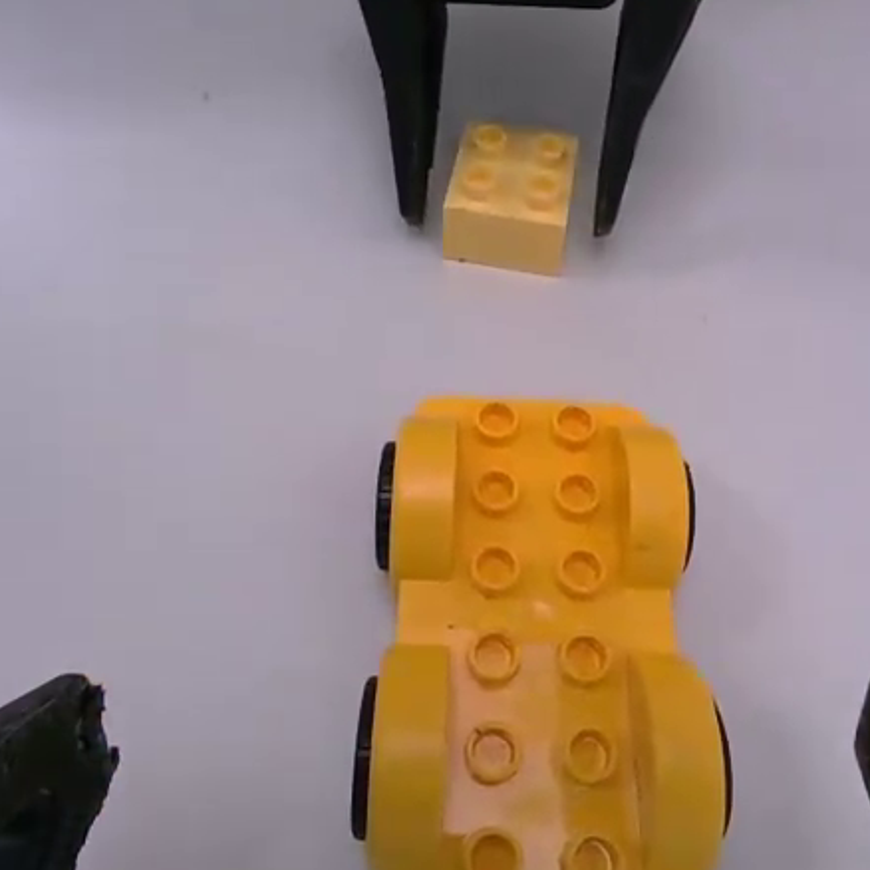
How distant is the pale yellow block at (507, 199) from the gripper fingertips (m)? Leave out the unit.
0.144
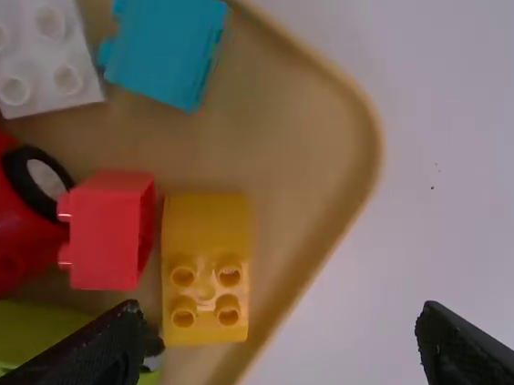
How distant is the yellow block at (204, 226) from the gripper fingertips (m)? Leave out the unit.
0.049
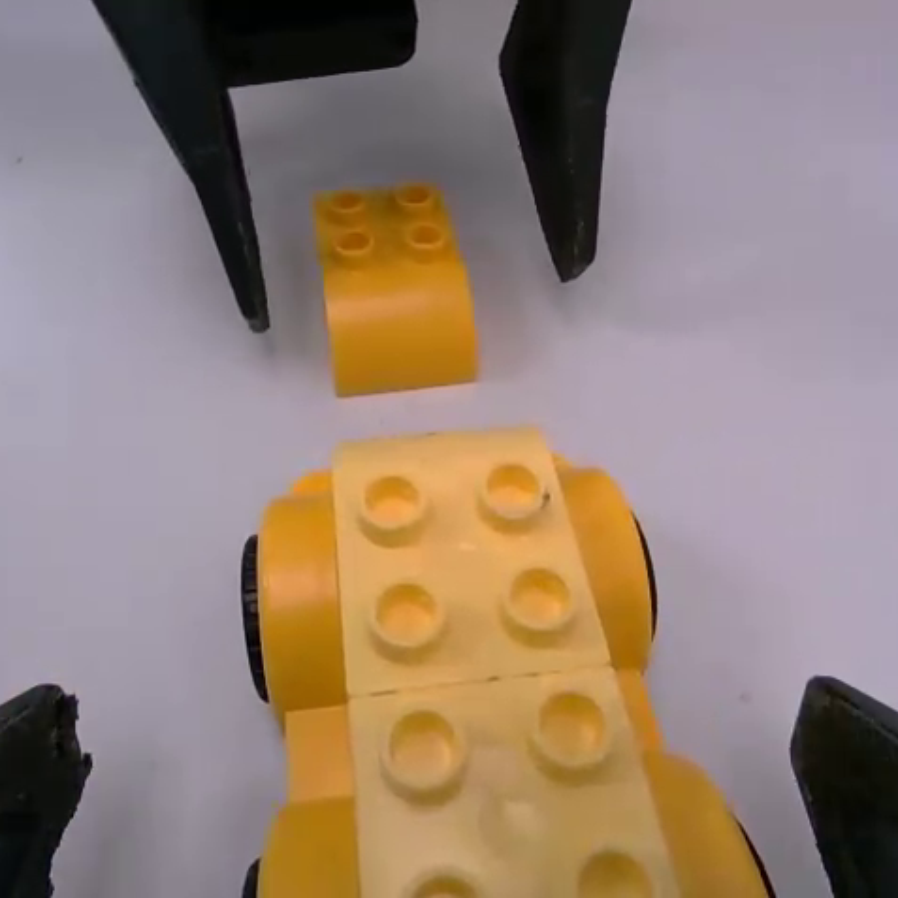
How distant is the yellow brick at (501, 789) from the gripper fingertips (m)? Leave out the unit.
0.018
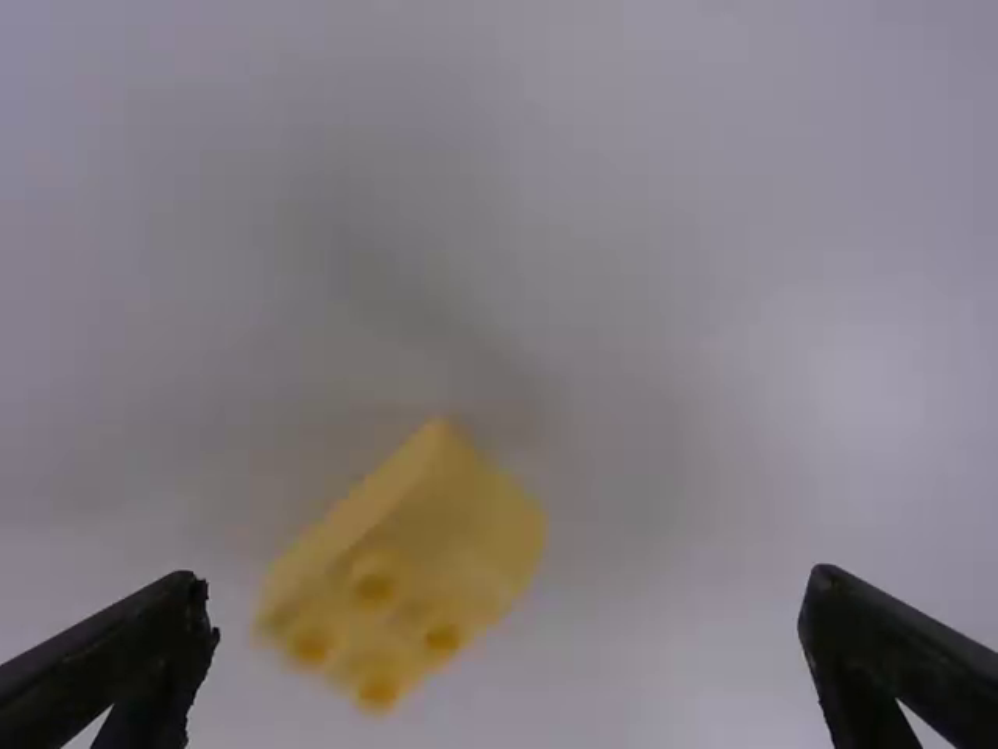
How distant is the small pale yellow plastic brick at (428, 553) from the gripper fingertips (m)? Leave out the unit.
0.016
